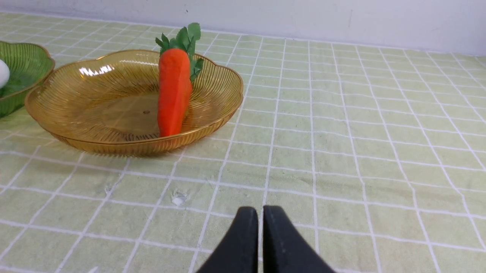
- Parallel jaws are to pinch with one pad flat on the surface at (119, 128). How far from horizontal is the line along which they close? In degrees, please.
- 89°.
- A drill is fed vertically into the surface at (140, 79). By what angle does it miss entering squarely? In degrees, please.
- 47°.
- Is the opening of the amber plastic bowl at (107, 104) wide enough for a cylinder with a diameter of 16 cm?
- Yes.
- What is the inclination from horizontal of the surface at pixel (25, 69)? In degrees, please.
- 47°.
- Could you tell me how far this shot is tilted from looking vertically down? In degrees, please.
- 56°.
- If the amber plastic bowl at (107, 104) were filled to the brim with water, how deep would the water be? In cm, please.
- 4 cm.
